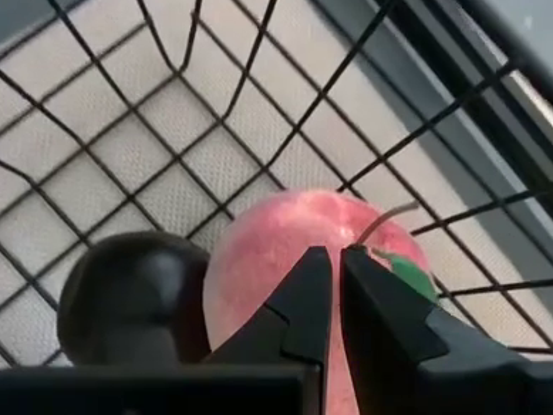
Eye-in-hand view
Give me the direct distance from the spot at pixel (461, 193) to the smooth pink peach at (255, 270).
0.126 m.
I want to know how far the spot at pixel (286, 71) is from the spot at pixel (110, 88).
0.078 m.
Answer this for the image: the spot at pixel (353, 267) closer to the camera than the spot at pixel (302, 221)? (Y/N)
Y.
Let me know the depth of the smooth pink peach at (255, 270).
0.132 m.
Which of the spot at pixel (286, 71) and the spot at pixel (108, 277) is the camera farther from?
The spot at pixel (286, 71).
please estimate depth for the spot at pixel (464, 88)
0.210 m.
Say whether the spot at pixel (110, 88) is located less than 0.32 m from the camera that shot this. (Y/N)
Y.
